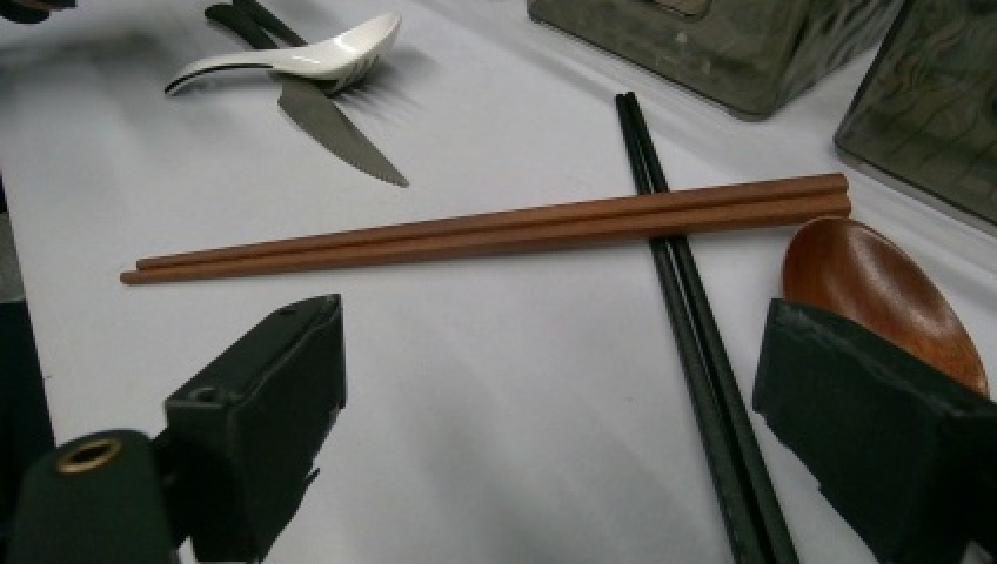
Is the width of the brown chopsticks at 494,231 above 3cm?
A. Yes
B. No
B

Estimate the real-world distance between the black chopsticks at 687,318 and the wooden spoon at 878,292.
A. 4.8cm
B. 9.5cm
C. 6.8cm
A

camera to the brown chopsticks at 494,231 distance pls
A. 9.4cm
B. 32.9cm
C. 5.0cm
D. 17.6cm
D

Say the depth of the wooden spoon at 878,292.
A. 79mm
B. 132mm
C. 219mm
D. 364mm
B

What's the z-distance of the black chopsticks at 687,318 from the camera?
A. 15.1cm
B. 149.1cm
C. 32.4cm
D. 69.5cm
A

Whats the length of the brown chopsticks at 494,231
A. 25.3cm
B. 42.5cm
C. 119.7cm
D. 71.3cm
A

